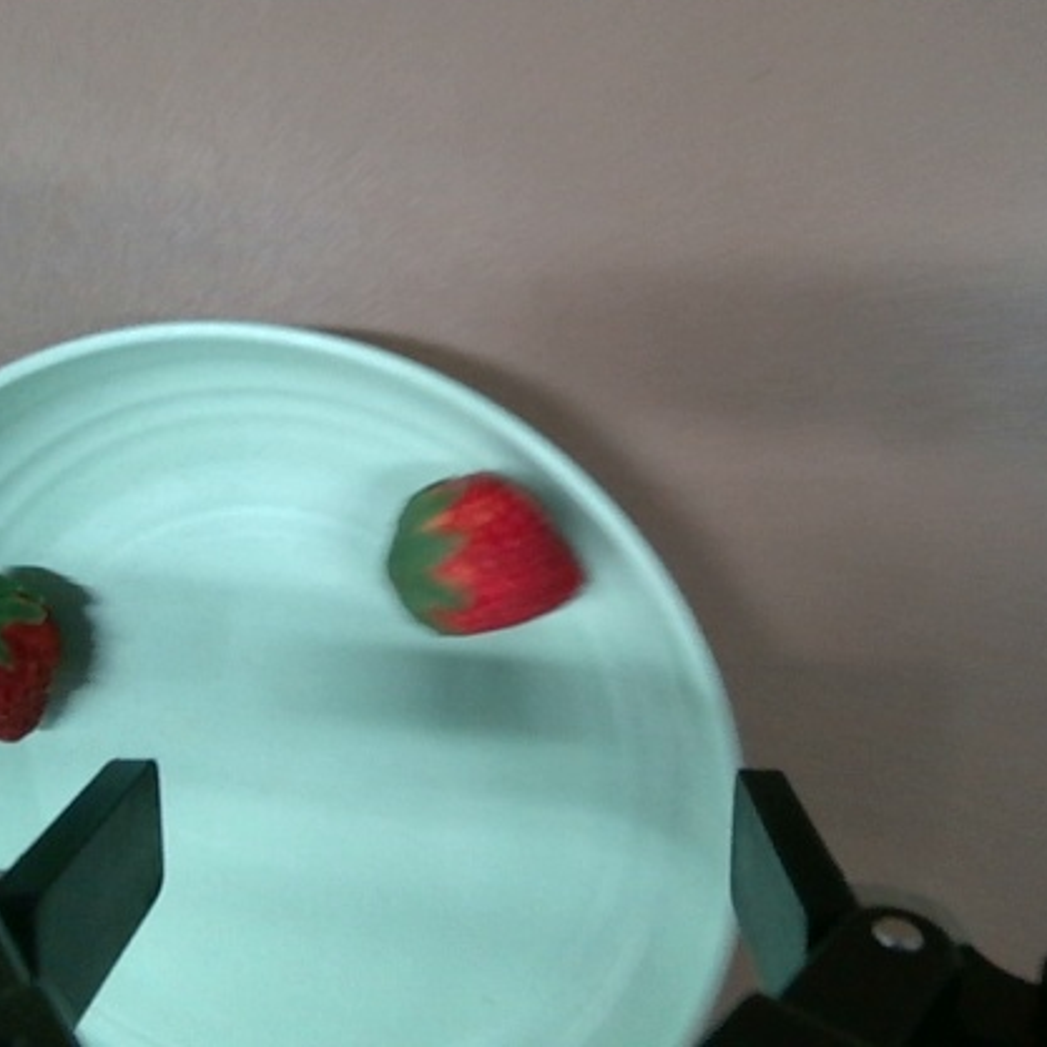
the red strawberry near (483, 563) width (real): 0.032 m
the smooth round mint plate z distance from camera: 0.211 m
viewer distance to the red strawberry near (483, 563): 0.179 m
